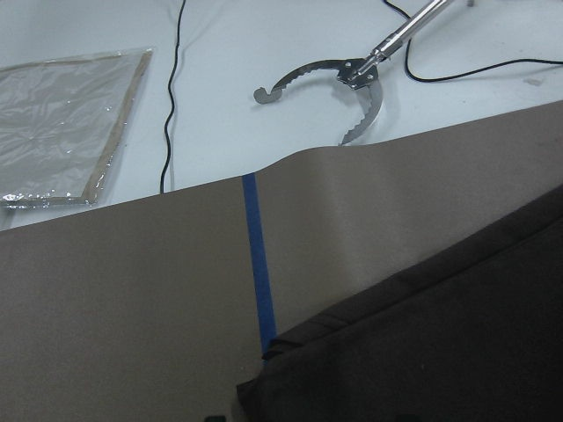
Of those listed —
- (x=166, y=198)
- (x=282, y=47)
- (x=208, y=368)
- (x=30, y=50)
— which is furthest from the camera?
(x=30, y=50)

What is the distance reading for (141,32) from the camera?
0.654 meters

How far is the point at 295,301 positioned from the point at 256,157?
245mm

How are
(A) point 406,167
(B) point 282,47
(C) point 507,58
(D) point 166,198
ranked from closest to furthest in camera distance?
(A) point 406,167 < (D) point 166,198 < (C) point 507,58 < (B) point 282,47

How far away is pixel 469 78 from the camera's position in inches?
18.69

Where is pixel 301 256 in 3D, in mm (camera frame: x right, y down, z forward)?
(13, 28, 270)

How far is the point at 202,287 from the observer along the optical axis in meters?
0.271

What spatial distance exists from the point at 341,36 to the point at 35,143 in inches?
17.00

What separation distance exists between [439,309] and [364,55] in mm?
393

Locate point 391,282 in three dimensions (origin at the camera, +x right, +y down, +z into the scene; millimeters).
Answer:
(66, 42, 247)

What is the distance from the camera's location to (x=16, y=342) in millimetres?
275

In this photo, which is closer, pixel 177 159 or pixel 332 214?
pixel 332 214

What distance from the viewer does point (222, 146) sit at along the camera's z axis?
1.593ft

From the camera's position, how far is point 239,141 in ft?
1.587

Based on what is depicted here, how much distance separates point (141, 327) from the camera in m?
0.264

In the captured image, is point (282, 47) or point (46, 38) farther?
point (46, 38)

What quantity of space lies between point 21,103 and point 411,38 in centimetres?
55.4

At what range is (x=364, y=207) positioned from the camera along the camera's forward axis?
0.281 m

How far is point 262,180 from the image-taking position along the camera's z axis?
30.9cm

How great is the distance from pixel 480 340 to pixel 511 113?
6.88 inches

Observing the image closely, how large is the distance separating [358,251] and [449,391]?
0.309 ft

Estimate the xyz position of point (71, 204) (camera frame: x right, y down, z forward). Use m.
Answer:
(-0.241, -0.010, 0.470)

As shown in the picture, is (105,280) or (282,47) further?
(282,47)
